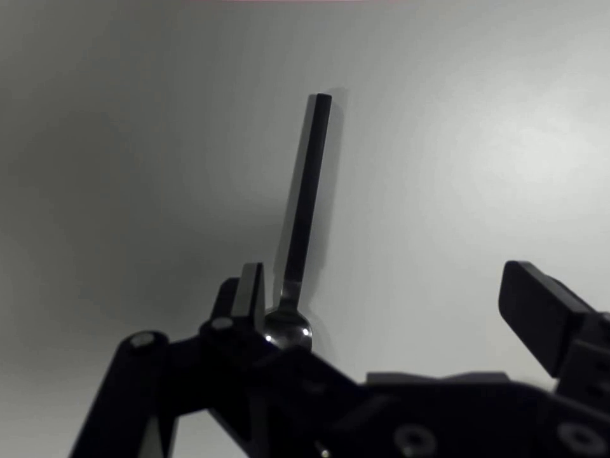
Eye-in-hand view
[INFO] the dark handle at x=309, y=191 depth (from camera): 26 cm
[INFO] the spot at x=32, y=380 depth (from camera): 29 cm
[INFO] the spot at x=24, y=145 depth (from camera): 26 cm
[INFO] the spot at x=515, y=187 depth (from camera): 27 cm
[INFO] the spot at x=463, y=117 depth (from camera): 26 cm
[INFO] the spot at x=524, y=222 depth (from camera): 27 cm
